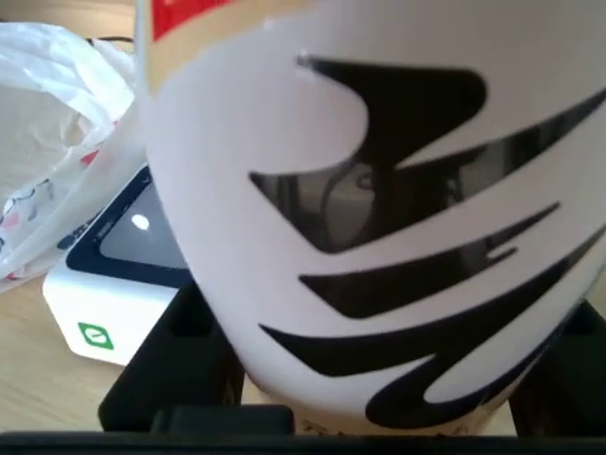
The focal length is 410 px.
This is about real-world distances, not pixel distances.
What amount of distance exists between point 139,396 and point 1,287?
10.66 inches

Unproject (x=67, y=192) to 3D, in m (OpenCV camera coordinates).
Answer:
(-0.173, -0.026, 0.319)

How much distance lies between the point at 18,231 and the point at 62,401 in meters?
0.126

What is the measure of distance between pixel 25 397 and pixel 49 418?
24 mm

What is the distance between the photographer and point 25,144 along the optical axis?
1.472ft

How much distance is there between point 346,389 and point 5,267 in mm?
298

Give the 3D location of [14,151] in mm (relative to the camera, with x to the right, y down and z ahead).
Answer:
(-297, -79, 450)

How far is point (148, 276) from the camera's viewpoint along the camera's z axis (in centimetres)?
22.3

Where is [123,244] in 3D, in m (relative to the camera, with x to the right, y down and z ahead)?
(-0.102, 0.010, 0.244)

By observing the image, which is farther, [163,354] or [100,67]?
[100,67]

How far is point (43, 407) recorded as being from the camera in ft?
0.766

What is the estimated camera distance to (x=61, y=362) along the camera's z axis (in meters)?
0.254

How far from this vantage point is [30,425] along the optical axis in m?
0.225

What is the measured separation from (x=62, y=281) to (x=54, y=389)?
6.7 centimetres

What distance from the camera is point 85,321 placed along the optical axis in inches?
8.75

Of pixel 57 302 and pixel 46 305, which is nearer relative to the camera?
pixel 57 302

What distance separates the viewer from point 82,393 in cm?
23.5

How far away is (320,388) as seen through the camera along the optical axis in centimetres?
7.2

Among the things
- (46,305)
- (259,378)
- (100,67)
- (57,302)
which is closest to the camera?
(259,378)

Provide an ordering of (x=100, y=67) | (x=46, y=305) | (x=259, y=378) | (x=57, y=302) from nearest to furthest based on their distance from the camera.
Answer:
(x=259, y=378), (x=57, y=302), (x=46, y=305), (x=100, y=67)

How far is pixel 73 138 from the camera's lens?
0.438m

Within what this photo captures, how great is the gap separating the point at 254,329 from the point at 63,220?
0.299 meters

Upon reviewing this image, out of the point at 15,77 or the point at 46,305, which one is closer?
the point at 46,305
